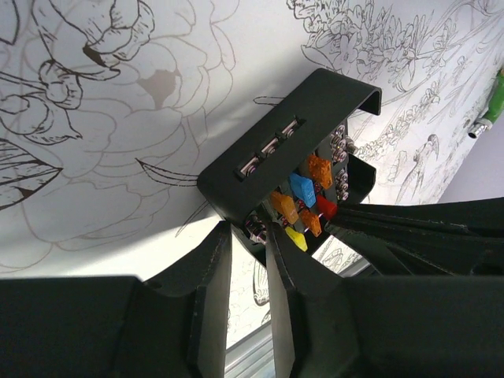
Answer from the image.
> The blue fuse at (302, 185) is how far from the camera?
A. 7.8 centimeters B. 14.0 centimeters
B.
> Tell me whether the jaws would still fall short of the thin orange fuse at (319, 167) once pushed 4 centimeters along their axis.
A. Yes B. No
B.
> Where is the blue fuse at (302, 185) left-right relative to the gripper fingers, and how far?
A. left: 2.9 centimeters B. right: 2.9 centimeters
B.
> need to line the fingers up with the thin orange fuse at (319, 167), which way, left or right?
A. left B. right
B.
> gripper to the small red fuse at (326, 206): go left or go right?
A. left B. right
B.
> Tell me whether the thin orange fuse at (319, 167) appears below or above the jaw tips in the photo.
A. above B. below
A.
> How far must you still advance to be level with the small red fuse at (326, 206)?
1.8 centimeters.
